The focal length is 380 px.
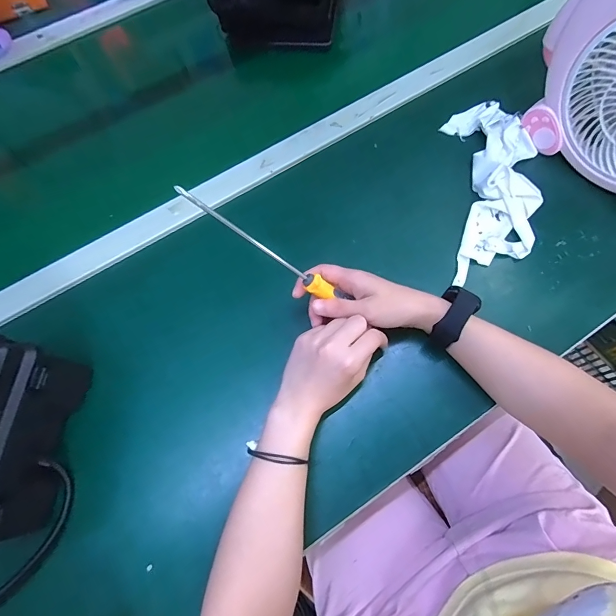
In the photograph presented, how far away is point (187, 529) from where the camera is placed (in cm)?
39.2

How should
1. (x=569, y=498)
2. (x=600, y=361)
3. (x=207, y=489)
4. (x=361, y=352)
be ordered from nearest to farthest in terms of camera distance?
(x=361, y=352), (x=207, y=489), (x=569, y=498), (x=600, y=361)

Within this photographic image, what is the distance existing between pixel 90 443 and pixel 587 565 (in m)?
0.55

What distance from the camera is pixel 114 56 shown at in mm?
1067

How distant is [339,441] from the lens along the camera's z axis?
1.312 feet

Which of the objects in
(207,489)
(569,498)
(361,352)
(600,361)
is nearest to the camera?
(361,352)

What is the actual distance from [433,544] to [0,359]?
519 millimetres

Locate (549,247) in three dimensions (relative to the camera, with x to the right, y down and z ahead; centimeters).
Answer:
(30.0, -7.5, 43.7)

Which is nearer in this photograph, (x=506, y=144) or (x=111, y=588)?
(x=111, y=588)

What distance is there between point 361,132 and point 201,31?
0.88 metres

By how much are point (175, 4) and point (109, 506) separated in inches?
47.88

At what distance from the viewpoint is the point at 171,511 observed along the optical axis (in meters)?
0.40

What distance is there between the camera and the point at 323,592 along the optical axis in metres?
0.50

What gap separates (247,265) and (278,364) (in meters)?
0.13

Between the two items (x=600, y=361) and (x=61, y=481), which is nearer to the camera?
(x=61, y=481)

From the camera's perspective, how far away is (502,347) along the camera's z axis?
0.37 meters

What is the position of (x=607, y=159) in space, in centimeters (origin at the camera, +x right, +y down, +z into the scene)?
(35.9, -17.8, 41.7)

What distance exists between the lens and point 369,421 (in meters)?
0.40

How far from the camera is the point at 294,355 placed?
37.9cm

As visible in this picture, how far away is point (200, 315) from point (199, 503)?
0.20m

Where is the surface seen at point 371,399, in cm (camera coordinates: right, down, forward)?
(7.1, 10.0, 40.9)

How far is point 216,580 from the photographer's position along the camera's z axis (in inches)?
13.17

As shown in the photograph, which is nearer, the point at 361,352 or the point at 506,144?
the point at 361,352
